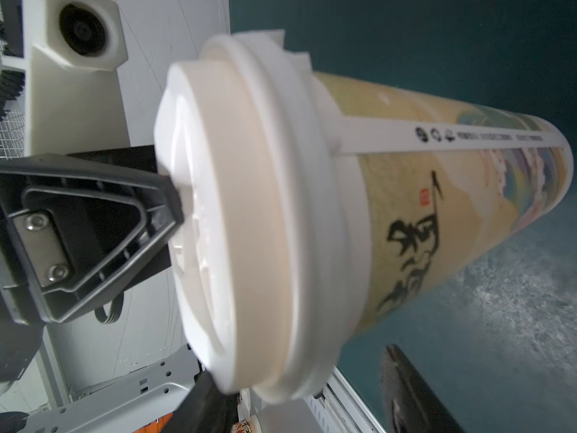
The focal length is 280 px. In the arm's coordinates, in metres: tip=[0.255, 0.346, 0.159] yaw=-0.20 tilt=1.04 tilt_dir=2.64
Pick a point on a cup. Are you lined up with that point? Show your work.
Cup: at (350, 187)
Spot straight below the gripper: (513, 269)
Gap right in the picture ≈ 0.029 m (measured parallel to the ground, though from here the point appears left of the landing spot)
Gap up in the picture ≈ 0.061 m
Picture right, in the arm's axes = (cos(yaw), sin(yaw)) = (cos(-0.20), sin(-0.20)) = (0.980, -0.199)
Picture up, in the arm's axes = (-sin(yaw), cos(yaw)) = (0.199, 0.980)
Move = gap right · picture right + gap up · picture up = 0.029 · (0.980, -0.199) + 0.061 · (0.199, 0.980) = (0.041, 0.054) m
Goal = tip + move = (0.255, 0.346) + (0.041, 0.054) = (0.296, 0.400) m
Distance to move = √(0.041² + 0.054²) = 0.068 m
Lined up (within 0.02 m)? 0.068 ≥ 0.02, so no
